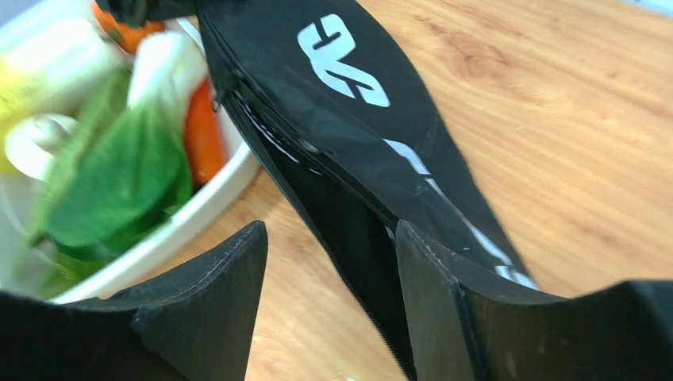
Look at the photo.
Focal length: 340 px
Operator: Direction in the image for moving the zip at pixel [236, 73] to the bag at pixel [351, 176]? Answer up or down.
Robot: down
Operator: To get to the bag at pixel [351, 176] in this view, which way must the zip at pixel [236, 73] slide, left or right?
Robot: right
